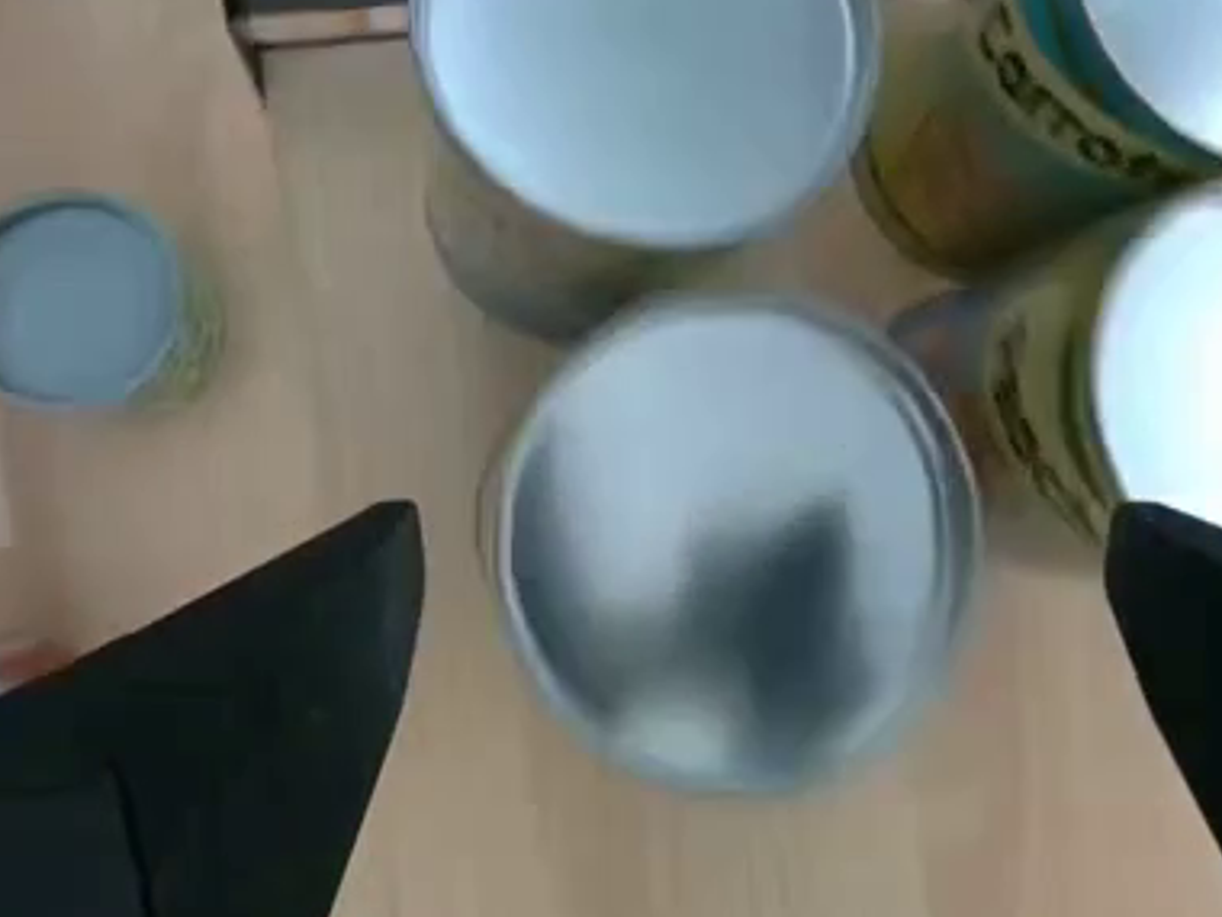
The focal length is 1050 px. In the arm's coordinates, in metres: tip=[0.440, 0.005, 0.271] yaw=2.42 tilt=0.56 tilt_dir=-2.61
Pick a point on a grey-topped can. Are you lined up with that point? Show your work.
Grey-topped can: at (731, 513)
Going straight down, the gripper lands at: (701, 537)
Offset right in the picture: about 0.005 m
Offset up in the picture: about 0.004 m
Picture right, in the arm's axes = (cos(yaw), sin(yaw)) = (cos(2.42), sin(2.42)) = (-0.751, 0.661)
Picture up, in the arm's axes = (-sin(yaw), cos(yaw)) = (-0.661, -0.751)
Move = offset right * picture right + offset up * picture up = 0.005 * (-0.751, 0.661) + 0.004 * (-0.661, -0.751) = (-0.006, 0.000) m
New position = tip + move = (0.440, 0.005) + (-0.006, 0.000) = (0.434, 0.005) m
Distance to move = sqrt((-0.006)^2 + 0.000^2) = 0.006 m
Lined up (within 0.02 m)? 0.006 < 0.02, so yes
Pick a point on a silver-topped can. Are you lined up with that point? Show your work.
Silver-topped can: at (1210, 371)
Going straight down, the gripper lands at: (701, 537)
Offset right in the picture: about 0.080 m
Offset up in the picture: about 0.025 m
Picture right, in the arm's axes = (cos(yaw), sin(yaw)) = (cos(2.42), sin(2.42)) = (-0.751, 0.661)
Picture up, in the arm's axes = (-sin(yaw), cos(yaw)) = (-0.661, -0.751)
Move = offset right * picture right + offset up * picture up = 0.080 * (-0.751, 0.661) + 0.025 * (-0.661, -0.751) = (-0.077, 0.034) m
New position = tip + move = (0.440, 0.005) + (-0.077, 0.034) = (0.363, 0.039) m
Distance to move = sqrt((-0.077)^2 + 0.034^2) = 0.084 m
Lined up (within 0.02 m)? 0.084 >= 0.02, so no
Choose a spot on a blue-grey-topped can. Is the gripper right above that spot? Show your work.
Blue-grey-topped can: at (82, 307)
Going straight down, the gripper lands at: (701, 537)
Offset right in the picture: about -0.148 m
Offset up in the picture: about 0.065 m
Picture right, in the arm's axes = (cos(yaw), sin(yaw)) = (cos(2.42), sin(2.42)) = (-0.751, 0.661)
Picture up, in the arm's axes = (-sin(yaw), cos(yaw)) = (-0.661, -0.751)
Move = offset right * picture right + offset up * picture up = -0.148 * (-0.751, 0.661) + 0.065 * (-0.661, -0.751) = (0.068, -0.147) m
New position = tip + move = (0.440, 0.005) + (0.068, -0.147) = (0.508, -0.142) m
Distance to move = sqrt(0.068^2 + (-0.147)^2) = 0.162 m
Lined up (within 0.02 m)? 0.162 >= 0.02, so no
